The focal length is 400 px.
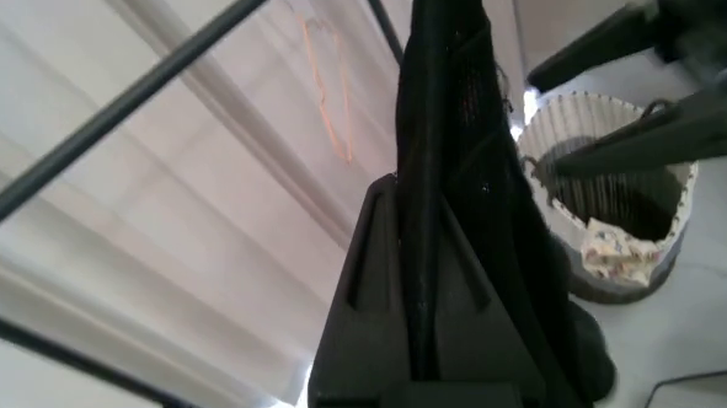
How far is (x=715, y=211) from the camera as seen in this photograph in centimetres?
112.3

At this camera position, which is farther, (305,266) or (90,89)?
(305,266)

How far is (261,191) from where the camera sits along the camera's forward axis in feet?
3.437

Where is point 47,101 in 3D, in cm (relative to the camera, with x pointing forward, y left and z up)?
(67.8, 54.3, 17.7)

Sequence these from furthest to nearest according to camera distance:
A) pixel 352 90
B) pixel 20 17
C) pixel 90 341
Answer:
1. pixel 352 90
2. pixel 90 341
3. pixel 20 17

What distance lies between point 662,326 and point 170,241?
1240 mm

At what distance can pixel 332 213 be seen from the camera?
47.63 inches

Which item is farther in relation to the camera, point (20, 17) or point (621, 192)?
point (621, 192)

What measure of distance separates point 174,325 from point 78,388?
23.5 centimetres

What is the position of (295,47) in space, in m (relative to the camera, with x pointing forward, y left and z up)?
(0.989, 0.168, 0.391)

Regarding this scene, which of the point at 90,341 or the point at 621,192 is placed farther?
the point at 621,192

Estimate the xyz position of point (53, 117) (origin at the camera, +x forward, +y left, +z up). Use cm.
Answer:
(69.1, 54.2, 15.2)

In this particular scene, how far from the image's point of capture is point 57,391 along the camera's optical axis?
888mm

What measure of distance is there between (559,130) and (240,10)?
0.917 m

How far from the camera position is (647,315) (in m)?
1.032

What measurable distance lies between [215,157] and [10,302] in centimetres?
47.9

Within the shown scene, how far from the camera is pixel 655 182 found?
1052 mm

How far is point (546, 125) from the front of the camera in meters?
1.042

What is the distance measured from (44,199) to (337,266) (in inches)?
29.91

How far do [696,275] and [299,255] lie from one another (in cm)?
108.7

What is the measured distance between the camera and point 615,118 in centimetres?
100.3

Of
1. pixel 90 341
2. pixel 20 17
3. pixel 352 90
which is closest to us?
pixel 20 17

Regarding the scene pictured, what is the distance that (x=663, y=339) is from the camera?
0.983 m
